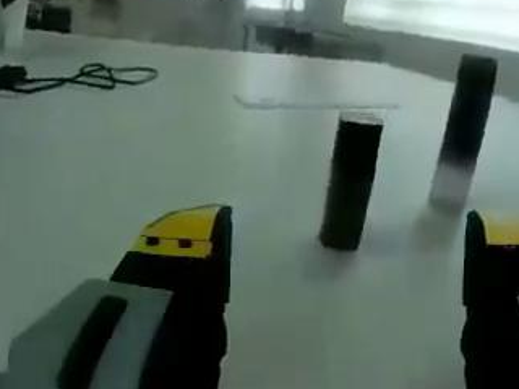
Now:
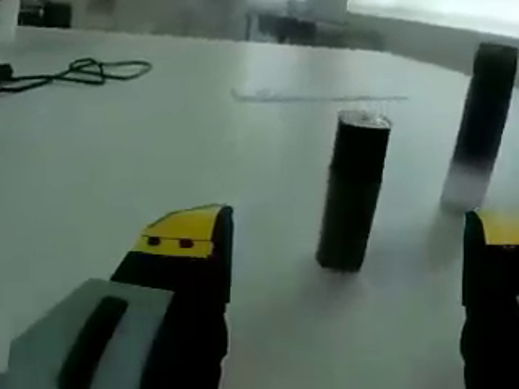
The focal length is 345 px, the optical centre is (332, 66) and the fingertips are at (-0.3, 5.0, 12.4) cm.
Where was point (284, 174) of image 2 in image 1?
[281, 178]
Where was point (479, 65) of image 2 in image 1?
[462, 75]
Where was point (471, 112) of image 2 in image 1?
[455, 117]
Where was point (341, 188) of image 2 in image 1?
[341, 180]
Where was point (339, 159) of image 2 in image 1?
[340, 154]
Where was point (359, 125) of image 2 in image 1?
[356, 124]
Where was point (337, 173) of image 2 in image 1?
[338, 166]
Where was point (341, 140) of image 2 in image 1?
[341, 137]
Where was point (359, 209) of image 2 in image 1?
[355, 200]
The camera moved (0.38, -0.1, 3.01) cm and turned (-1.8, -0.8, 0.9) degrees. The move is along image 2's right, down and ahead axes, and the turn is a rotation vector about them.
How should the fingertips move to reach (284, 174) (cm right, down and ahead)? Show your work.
Match in image 1: (281, 178)
Lens distortion: small
Without the rotation = (281, 178) rotated by (1.8, 0.8, -0.9) degrees = (288, 167)
Parallax in y = 167 - 174 = -7 px, too small to triangulate
Depth by eye: about 26.3 cm
Right of the camera: about -3.8 cm
Down from the camera: about 8.6 cm
Offset = (right, down, depth) - fingertips = (-3.8, 8.6, 26.3) - (-0.3, 5.0, 12.4) = (-3.5, 3.6, 13.9) cm
Between the fingers? no
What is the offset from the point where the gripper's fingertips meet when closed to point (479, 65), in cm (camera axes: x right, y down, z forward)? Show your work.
Match in image 1: (462, 75)
Lens distortion: too large to triangulate
Depth by eye: about 20.8 cm
Right of the camera: about 9.5 cm
Down from the camera: about -0.1 cm
Offset = (right, down, depth) - fingertips = (9.5, -0.1, 20.8) - (-0.3, 5.0, 12.4) = (9.8, -5.1, 8.4) cm
Between the fingers? no
